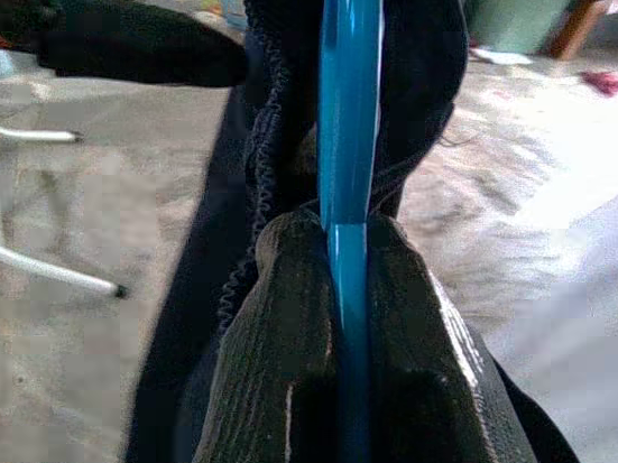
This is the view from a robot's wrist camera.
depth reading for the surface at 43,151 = 119.7 cm
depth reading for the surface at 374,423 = 6.3 cm
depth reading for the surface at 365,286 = 7.0 cm
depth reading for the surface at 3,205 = 105.5 cm
